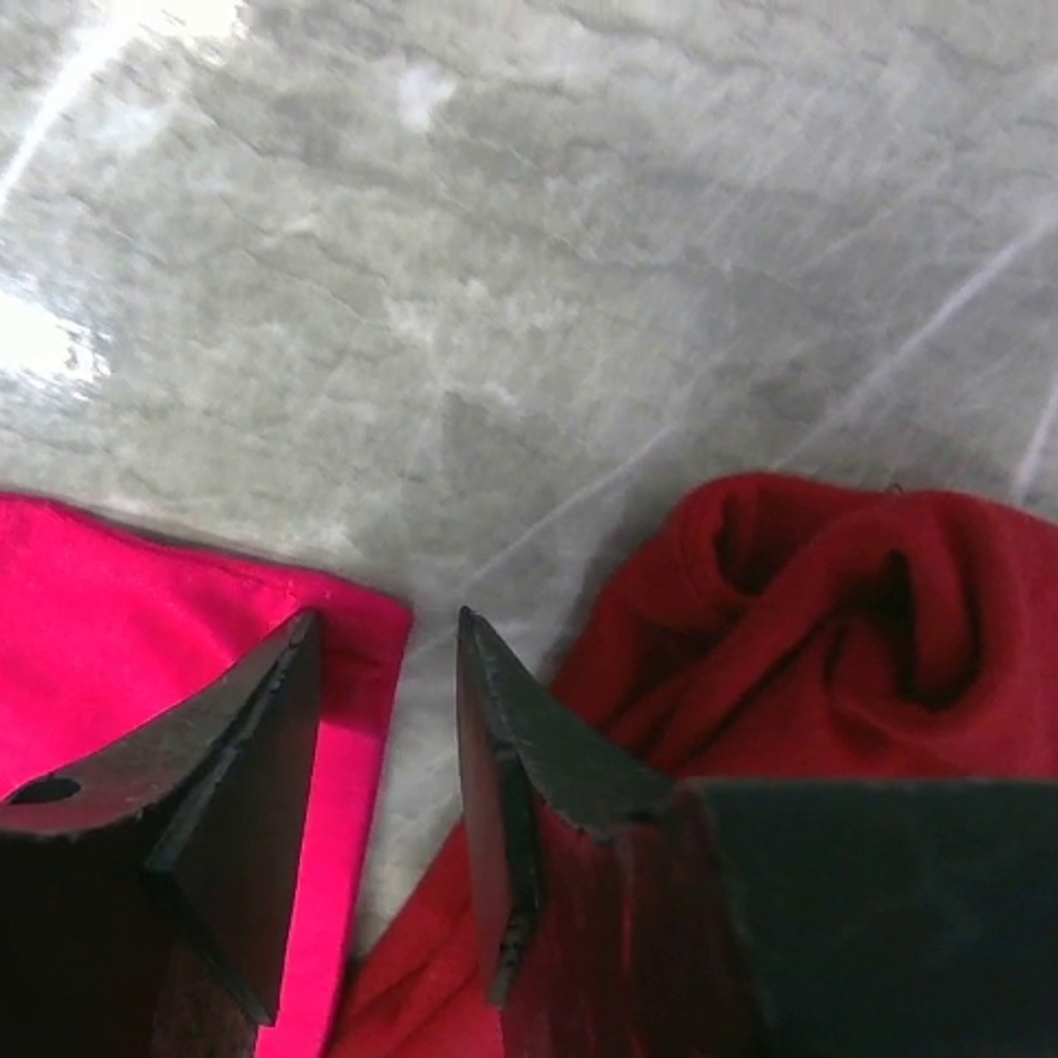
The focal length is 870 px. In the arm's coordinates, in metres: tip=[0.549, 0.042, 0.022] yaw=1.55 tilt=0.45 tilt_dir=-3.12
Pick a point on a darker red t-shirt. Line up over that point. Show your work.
Darker red t-shirt: pixel (840, 598)
Going straight down, the gripper lands at: (386, 628)
Offset right in the picture: about 0.064 m
Offset up in the picture: about 0.021 m
Picture right, in the arm's axes = (cos(yaw), sin(yaw)) = (cos(1.55), sin(1.55)) = (0.021, 1.000)
Picture up, in the arm's axes = (-sin(yaw), cos(yaw)) = (-1.000, 0.021)
Move = offset right * picture right + offset up * picture up = 0.064 * (0.021, 1.000) + 0.021 * (-1.000, 0.021) = (-0.020, 0.064) m
Goal = tip + move = (0.549, 0.042) + (-0.020, 0.064) = (0.529, 0.106) m
Length of the move = sqrt((-0.020)^2 + 0.064^2) = 0.067 m
Lined up before moving (within 0.02 m)? 0.067 >= 0.02, so no
